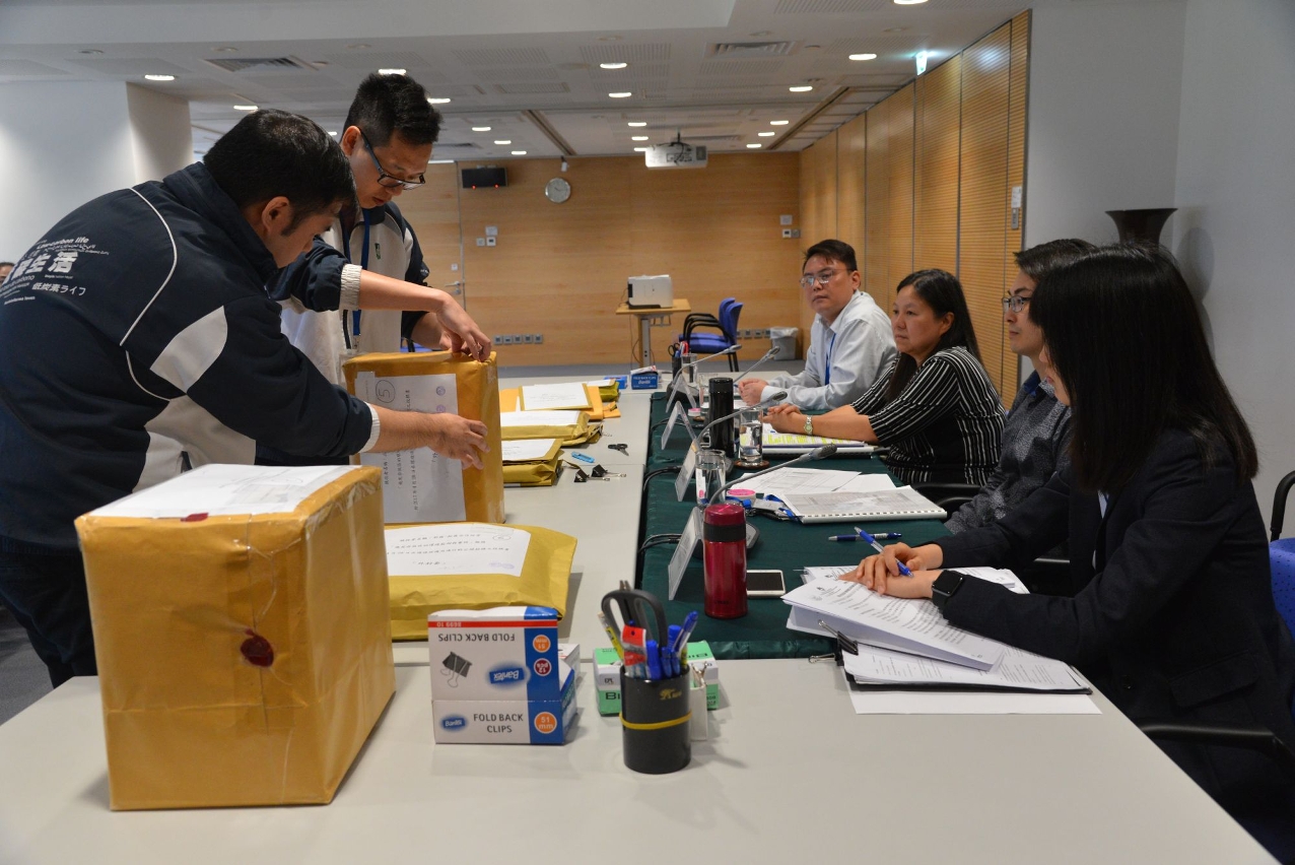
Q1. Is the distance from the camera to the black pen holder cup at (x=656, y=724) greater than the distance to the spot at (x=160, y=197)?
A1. No.

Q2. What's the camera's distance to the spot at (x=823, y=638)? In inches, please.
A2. That's 78.3 inches.

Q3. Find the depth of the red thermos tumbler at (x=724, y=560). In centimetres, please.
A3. About 206.9 centimetres from the camera.

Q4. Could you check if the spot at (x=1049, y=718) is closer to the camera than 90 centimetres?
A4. No.

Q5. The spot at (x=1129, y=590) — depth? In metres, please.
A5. Maybe 1.890 metres.

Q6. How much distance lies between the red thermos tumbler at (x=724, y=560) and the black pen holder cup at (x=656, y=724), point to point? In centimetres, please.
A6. ~49.0 centimetres

